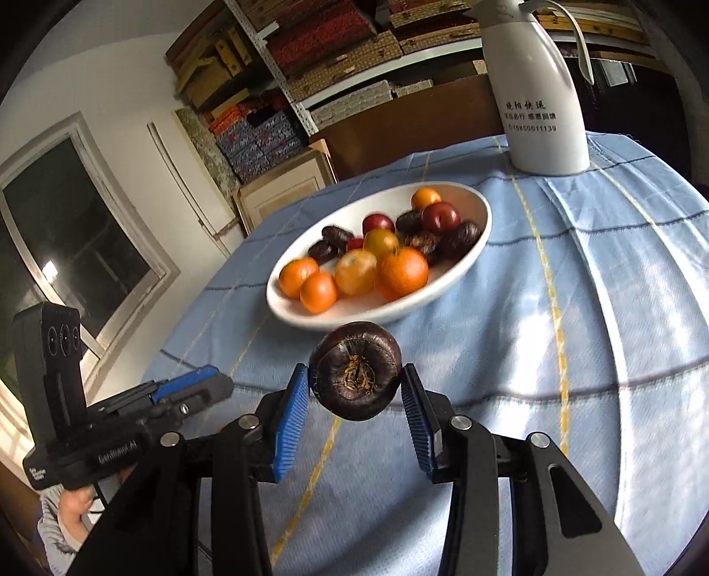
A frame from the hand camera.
What does the dark fruit located at (x=355, y=367) measure across? -> approximately 41 millimetres
Determine whether the dark fruit located at (x=355, y=367) or the orange located at (x=301, y=269) is closer to the camera. -> the dark fruit
